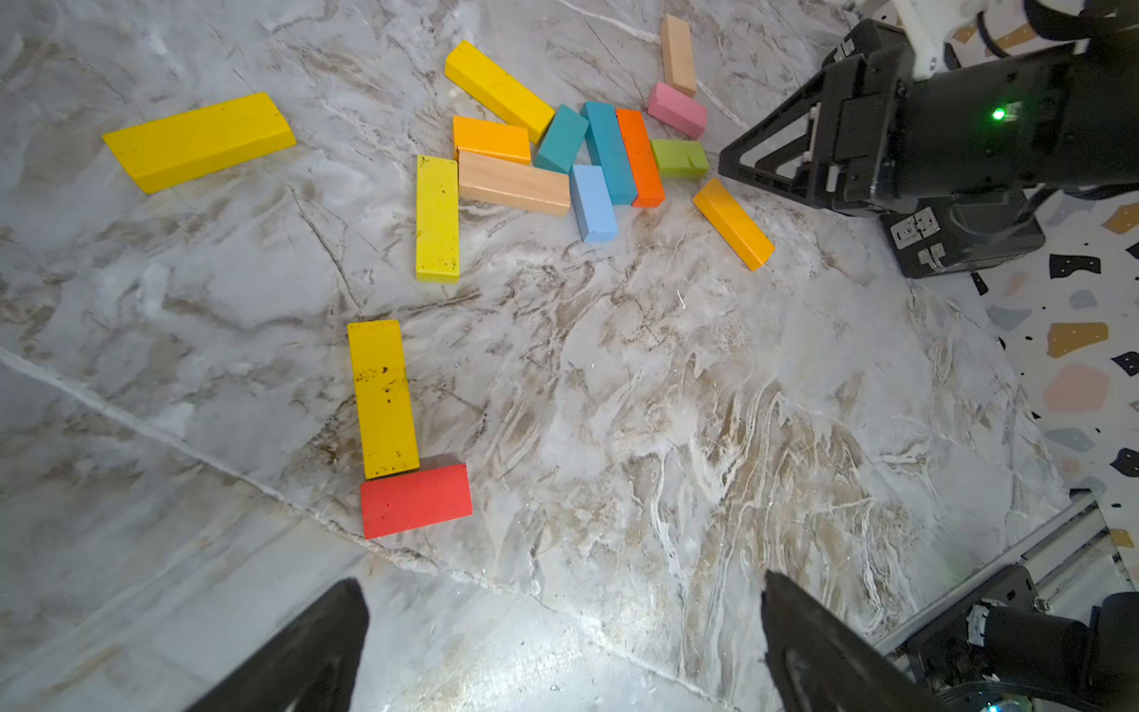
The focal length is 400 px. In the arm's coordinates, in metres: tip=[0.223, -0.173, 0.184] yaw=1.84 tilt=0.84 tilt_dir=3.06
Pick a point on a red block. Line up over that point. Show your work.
Red block: pixel (417, 499)
Going straight down, the gripper lands at: (463, 541)
Offset right in the image ≈ -0.030 m
Offset up in the image ≈ 0.024 m
Image right, in the arm's axes = (cos(yaw), sin(yaw)) = (cos(1.84), sin(1.84)) = (-0.266, 0.964)
Image up, in the arm's axes = (-sin(yaw), cos(yaw)) = (-0.964, -0.266)
Move = offset right · image right + offset up · image up = -0.030 · (-0.266, 0.964) + 0.024 · (-0.964, -0.266) = (-0.015, -0.035) m
Target = tip + move = (0.223, -0.173) + (-0.015, -0.035) = (0.208, -0.208) m
Distance to move = √((-0.015)² + (-0.035)²) = 0.038 m
Lined up already (within 0.02 m)? 0.038 ≥ 0.02, so no
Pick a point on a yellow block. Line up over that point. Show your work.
Yellow block: pixel (382, 397)
Going straight down, the gripper lands at: (463, 541)
Offset right in the image ≈ -0.055 m
Offset up in the image ≈ 0.078 m
Image right, in the arm's axes = (cos(yaw), sin(yaw)) = (cos(1.84), sin(1.84)) = (-0.266, 0.964)
Image up, in the arm's axes = (-sin(yaw), cos(yaw)) = (-0.964, -0.266)
Move = offset right · image right + offset up · image up = -0.055 · (-0.266, 0.964) + 0.078 · (-0.964, -0.266) = (-0.061, -0.074) m
Target = tip + move = (0.223, -0.173) + (-0.061, -0.074) = (0.162, -0.247) m
Distance to move = √((-0.061)² + (-0.074)²) = 0.096 m
Lined up already (within 0.02 m)? 0.096 ≥ 0.02, so no
